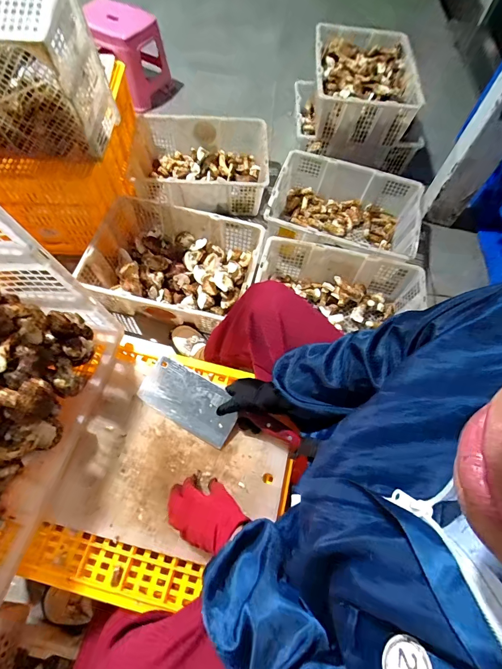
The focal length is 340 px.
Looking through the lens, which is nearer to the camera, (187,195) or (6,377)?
(6,377)

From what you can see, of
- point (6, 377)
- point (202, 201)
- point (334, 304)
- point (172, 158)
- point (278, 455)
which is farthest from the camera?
point (172, 158)

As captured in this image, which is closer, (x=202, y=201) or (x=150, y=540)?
(x=150, y=540)

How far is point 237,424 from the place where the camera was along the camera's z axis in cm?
60.8

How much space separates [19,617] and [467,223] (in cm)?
167.4

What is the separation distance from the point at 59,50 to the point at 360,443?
86.1 cm

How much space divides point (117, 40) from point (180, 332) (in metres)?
1.071

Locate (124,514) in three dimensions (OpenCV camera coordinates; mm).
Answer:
(-204, 291, 544)

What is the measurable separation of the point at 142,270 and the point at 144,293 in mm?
67

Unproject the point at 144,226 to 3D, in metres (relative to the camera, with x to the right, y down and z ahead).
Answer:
(-0.342, -0.347, 1.084)

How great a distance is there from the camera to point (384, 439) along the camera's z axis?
0.911 ft

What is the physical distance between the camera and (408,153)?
1.210 metres

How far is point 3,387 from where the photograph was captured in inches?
19.90

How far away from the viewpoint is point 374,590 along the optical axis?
0.715 ft

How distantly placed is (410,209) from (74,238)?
110.0 centimetres

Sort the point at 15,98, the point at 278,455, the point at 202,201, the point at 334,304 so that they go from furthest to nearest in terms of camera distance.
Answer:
the point at 202,201 → the point at 334,304 → the point at 15,98 → the point at 278,455

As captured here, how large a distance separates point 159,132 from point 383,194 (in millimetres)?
847

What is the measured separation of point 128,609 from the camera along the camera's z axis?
50.9 centimetres

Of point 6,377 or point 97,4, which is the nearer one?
point 6,377

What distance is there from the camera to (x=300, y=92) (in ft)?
3.976

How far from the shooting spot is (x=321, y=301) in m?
1.067

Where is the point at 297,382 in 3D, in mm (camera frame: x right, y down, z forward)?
(72, 74, 527)

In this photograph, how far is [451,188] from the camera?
1095 millimetres
